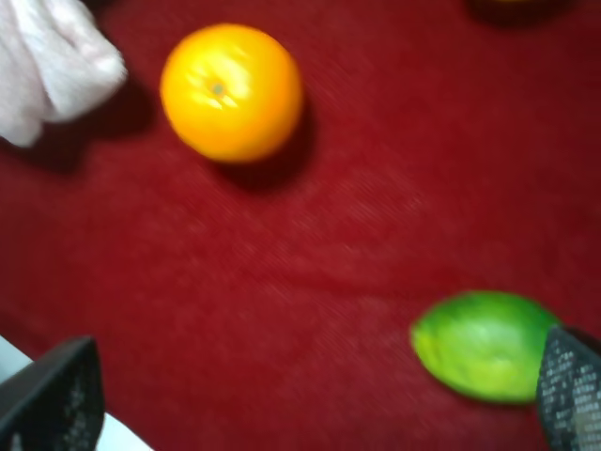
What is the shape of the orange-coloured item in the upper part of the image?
The orange-coloured item is round.
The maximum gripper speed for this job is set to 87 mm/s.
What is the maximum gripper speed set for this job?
The maximum gripper speed is set to 87 mm/s.
At what distance from the camera does the spot at [47, 56] appear? Answer in a sentence.
The camera is separated from the spot at [47, 56] by 30.7 cm.
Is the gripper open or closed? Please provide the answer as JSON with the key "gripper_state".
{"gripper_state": "open"}
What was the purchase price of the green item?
Cannot be determined from the photo.
